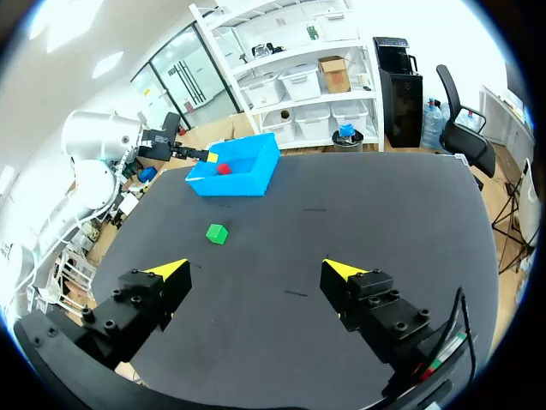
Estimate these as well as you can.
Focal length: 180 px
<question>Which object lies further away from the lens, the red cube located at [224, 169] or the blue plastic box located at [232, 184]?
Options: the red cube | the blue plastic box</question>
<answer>the red cube</answer>
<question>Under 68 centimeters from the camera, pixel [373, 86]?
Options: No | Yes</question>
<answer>No</answer>
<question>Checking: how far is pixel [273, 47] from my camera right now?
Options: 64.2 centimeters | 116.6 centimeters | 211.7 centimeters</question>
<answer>116.6 centimeters</answer>
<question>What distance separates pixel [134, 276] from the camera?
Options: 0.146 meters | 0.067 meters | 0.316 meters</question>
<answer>0.067 meters</answer>
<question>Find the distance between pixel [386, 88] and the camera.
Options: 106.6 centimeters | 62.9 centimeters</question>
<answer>106.6 centimeters</answer>
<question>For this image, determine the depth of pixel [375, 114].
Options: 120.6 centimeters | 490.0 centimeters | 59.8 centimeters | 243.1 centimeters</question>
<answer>120.6 centimeters</answer>
